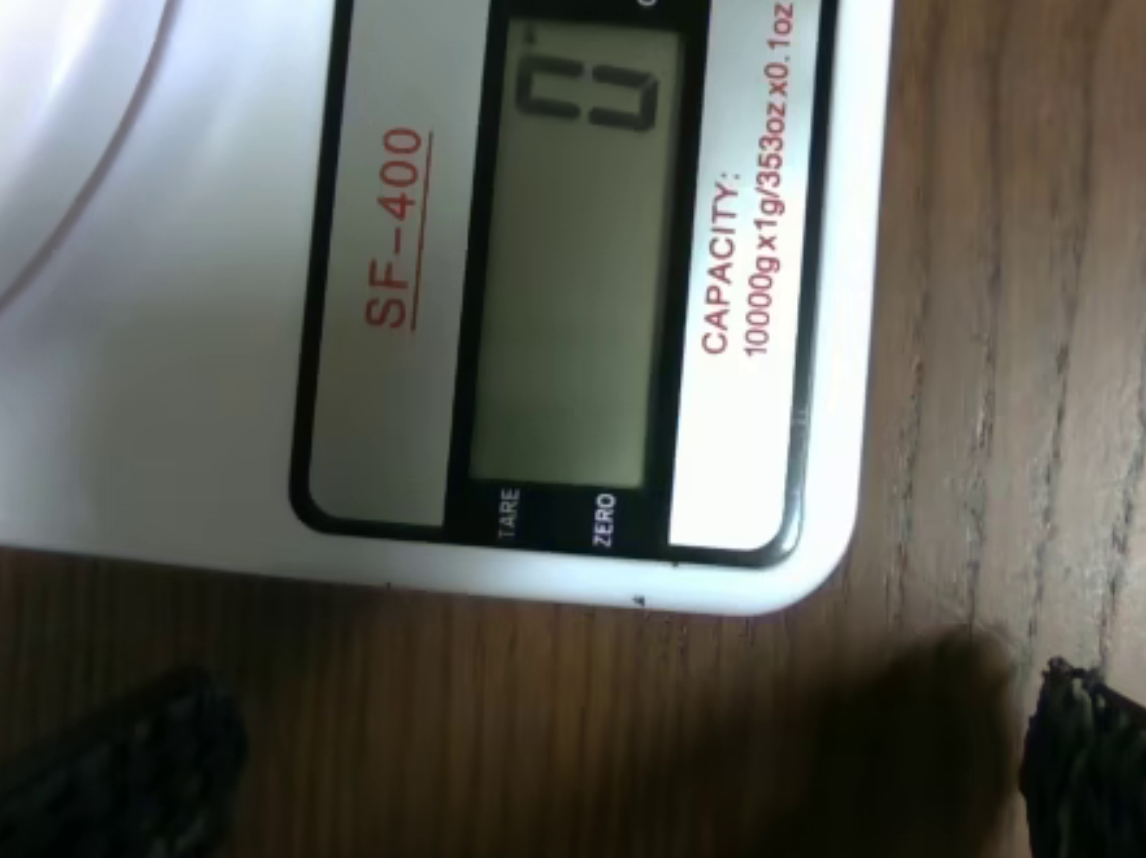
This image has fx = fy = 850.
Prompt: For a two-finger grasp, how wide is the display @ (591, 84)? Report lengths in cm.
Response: approximately 2.0 centimeters

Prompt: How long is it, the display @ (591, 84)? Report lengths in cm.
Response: approximately 5.1 centimeters

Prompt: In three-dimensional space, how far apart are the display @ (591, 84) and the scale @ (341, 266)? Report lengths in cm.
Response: approximately 3.5 centimeters

